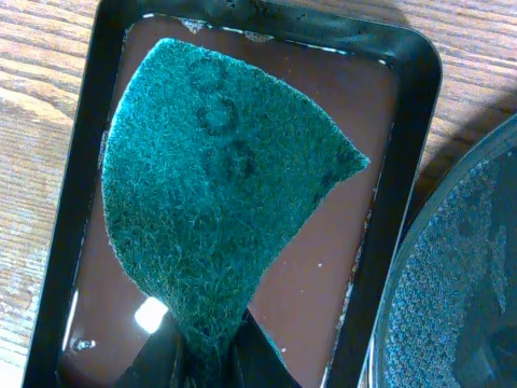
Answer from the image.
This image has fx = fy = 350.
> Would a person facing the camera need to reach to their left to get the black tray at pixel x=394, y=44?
Yes
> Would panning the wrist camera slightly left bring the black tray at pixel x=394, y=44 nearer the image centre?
No
